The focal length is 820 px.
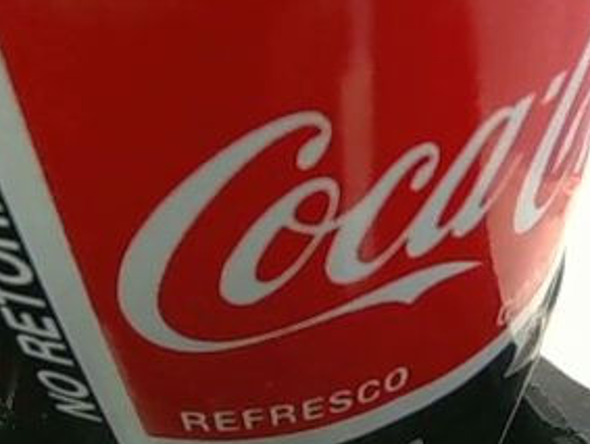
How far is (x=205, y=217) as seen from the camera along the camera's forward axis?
65 millimetres

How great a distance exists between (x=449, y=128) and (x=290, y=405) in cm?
3.2

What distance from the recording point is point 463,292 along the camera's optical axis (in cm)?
7.9

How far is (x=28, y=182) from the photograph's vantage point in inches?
2.46

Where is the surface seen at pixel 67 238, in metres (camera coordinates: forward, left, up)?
(0.065, 0.018, -0.001)

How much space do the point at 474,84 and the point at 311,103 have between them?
0.046ft

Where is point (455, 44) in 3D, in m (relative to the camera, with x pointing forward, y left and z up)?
(0.062, -0.012, 0.013)

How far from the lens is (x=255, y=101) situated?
0.193ft

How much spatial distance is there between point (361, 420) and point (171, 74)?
1.73 inches

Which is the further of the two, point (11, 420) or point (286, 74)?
point (11, 420)

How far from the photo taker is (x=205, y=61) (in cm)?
5.6

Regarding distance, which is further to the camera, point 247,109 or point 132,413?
point 132,413

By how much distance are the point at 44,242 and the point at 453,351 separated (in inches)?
1.64

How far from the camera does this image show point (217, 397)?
0.078 m

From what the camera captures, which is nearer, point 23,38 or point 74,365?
point 23,38

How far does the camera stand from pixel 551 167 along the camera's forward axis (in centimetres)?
7.7

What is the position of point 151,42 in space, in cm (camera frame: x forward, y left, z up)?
(5.5, 1.0, 1.2)

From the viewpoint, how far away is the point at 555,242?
86 mm

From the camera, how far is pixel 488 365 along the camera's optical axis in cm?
8.9

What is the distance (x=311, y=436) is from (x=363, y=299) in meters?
0.019
